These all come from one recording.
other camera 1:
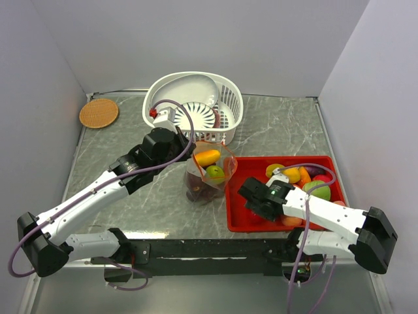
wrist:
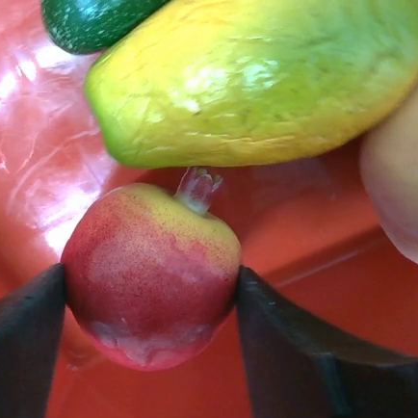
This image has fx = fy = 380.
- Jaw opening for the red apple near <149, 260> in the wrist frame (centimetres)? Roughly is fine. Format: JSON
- {"estimate_cm": 6}
